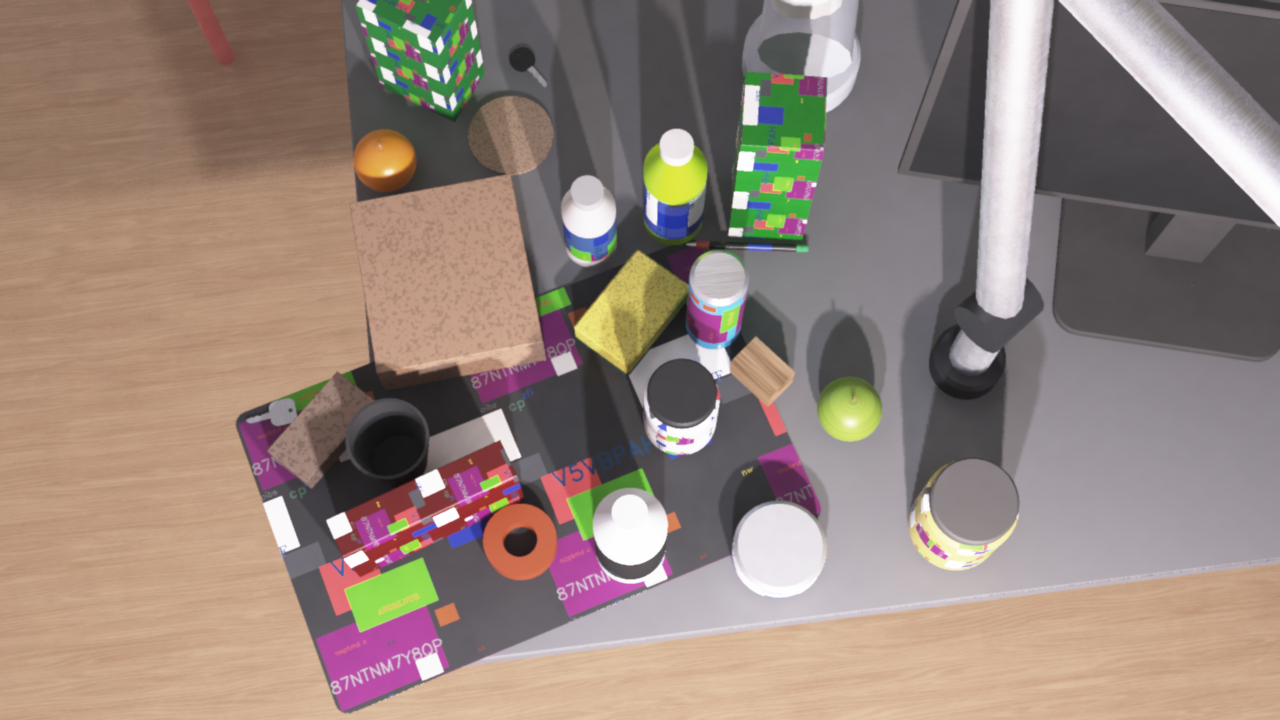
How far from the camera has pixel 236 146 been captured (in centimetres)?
258.8

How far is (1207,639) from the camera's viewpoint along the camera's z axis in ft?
7.736

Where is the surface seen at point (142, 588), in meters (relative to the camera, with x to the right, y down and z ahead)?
(-0.706, 0.324, 2.378)

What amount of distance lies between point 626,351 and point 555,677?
89.5 centimetres

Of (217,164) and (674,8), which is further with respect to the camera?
(217,164)

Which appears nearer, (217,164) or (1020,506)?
(1020,506)

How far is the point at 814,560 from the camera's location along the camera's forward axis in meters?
1.513

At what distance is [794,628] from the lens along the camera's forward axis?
2.362 m

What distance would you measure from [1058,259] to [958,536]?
0.340m

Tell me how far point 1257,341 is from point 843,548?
1.474 feet

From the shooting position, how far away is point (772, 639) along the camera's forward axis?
92.81 inches

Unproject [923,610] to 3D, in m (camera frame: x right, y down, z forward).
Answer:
(0.401, 0.354, 2.370)

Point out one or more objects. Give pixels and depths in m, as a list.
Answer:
- sponge [632, 312]: 1.588 m
- block [761, 371]: 1.569 m

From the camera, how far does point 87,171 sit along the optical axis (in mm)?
2575

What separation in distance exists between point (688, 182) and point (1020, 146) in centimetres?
39.5

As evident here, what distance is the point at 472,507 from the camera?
1.500m

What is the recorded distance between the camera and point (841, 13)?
5.109 feet

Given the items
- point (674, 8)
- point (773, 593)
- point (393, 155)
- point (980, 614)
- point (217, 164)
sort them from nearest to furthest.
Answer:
point (773, 593), point (393, 155), point (674, 8), point (980, 614), point (217, 164)
